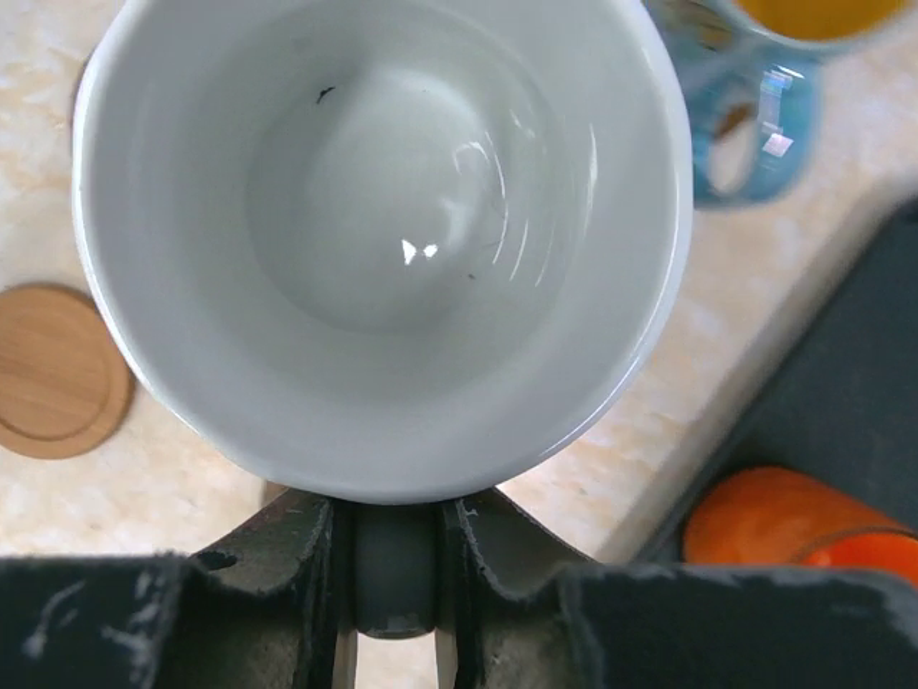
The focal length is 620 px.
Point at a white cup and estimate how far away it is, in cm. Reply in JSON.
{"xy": [383, 172], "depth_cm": 17.1}
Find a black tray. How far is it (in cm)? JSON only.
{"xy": [887, 409], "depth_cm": 32.5}
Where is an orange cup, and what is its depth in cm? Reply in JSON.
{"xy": [772, 517], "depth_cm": 28.3}
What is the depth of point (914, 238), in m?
0.312
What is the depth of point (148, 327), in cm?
9.2
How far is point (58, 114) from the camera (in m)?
0.300
